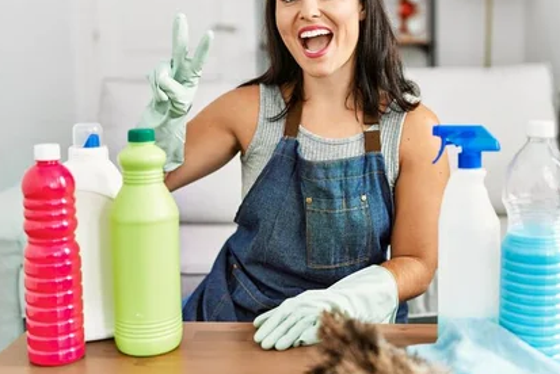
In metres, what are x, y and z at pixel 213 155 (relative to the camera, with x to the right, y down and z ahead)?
(-0.12, -0.06, 1.33)

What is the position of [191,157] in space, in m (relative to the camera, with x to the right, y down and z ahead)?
(-0.16, -0.05, 1.33)

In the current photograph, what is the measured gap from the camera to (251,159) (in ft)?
4.26

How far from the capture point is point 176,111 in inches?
43.8

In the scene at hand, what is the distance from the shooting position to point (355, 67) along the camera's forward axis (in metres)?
1.26

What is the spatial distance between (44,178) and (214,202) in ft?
4.66

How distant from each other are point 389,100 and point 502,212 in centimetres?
119

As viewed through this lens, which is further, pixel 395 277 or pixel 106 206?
pixel 395 277

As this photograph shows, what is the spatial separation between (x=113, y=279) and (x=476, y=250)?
42 centimetres

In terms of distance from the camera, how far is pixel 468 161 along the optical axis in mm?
825

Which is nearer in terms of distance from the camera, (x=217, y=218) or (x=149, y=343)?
(x=149, y=343)

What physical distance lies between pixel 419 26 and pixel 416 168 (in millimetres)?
2841

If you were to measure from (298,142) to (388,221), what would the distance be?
20 centimetres

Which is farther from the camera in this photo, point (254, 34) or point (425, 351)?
point (254, 34)

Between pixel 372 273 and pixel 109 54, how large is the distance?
3.37m

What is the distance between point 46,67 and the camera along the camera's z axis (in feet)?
11.8

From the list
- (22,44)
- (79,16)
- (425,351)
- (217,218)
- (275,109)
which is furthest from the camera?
(79,16)

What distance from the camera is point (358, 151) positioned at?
121 cm

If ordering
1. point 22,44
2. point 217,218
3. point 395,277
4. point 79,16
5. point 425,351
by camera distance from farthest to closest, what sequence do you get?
point 79,16 > point 22,44 > point 217,218 > point 395,277 > point 425,351

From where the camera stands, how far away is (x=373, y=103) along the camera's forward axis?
4.04ft

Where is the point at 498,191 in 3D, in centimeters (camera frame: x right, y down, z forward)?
(67, 1, 227)

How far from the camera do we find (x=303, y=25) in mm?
1161

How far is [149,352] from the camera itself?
2.91 feet
